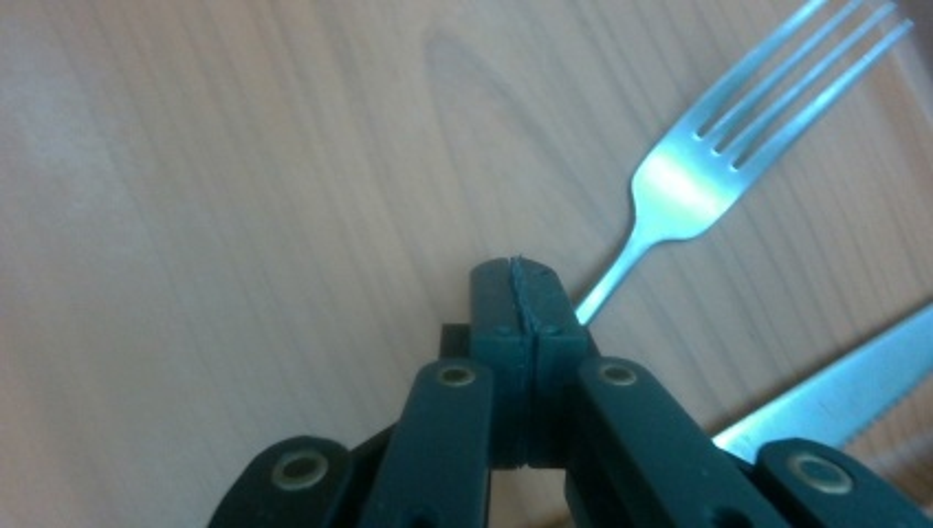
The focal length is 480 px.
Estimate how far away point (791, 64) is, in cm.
12.2
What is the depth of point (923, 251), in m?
0.121
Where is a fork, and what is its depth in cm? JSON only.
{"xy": [705, 166], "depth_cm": 12.0}
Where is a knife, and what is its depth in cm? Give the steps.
Location: (846, 386)
Edge pixels: (821, 369), (859, 431)
Size in the image = sqrt((859 - 821)^2 + (431 - 369)^2) = 73 px
Physical size: about 1.8 cm
Distance from the camera = focal length * physical size / size in the image = 480 * 1.8 / 73 = 11.8 cm
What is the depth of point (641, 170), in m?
0.119
